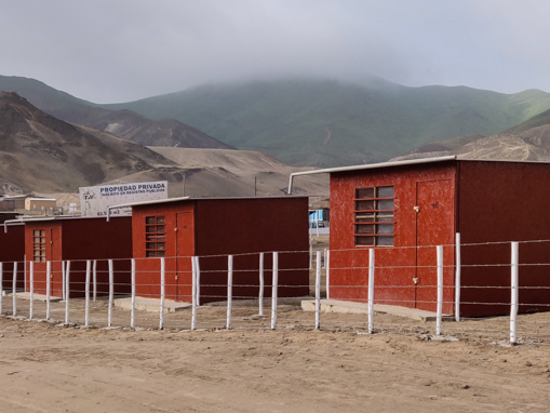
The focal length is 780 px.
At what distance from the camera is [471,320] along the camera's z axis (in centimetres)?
1318

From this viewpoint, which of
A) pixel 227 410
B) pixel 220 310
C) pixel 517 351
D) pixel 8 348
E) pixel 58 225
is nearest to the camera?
pixel 227 410

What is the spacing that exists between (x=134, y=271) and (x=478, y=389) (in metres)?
9.52

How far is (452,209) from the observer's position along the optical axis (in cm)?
1398

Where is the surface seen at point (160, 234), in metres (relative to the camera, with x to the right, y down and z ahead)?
(-3.16, 0.77, 22.30)

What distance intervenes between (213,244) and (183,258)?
932 millimetres

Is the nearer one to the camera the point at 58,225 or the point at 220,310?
the point at 220,310

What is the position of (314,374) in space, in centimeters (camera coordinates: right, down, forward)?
(43, 178, 832)

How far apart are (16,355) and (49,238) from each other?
55.9ft

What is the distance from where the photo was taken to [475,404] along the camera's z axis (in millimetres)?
6444

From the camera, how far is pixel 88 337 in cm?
1439

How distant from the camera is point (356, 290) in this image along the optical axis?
16.3m

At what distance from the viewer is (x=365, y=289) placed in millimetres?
15814

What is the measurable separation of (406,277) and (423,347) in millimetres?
5448

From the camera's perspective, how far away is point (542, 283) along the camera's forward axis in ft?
48.1

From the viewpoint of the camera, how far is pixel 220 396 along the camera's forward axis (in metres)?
7.61

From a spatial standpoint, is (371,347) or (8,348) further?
(8,348)

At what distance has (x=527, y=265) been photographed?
13.6 meters

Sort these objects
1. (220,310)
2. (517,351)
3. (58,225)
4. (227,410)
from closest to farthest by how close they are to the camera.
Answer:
1. (227,410)
2. (517,351)
3. (220,310)
4. (58,225)

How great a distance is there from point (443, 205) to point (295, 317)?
383cm

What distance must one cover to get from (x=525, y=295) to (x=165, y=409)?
370 inches

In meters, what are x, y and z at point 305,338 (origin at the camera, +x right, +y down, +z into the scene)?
(0.44, 1.90, 11.29)

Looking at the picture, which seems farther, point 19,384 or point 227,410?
point 19,384
